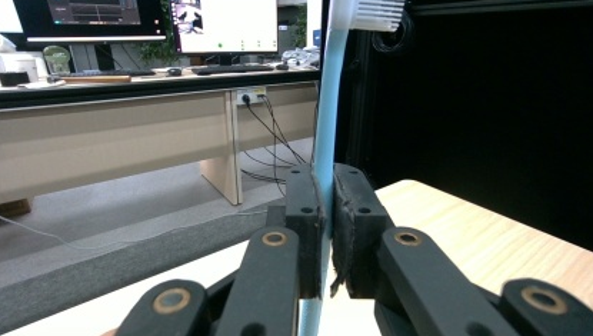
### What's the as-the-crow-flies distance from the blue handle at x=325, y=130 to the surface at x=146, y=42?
191 centimetres.

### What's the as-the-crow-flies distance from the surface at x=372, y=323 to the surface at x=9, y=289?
155 centimetres.

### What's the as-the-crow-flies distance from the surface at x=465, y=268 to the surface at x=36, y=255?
176 centimetres.

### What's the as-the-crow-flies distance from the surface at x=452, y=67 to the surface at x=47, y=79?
157 centimetres.

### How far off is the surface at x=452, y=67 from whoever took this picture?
111 centimetres.

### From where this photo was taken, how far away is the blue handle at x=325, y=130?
9 centimetres.

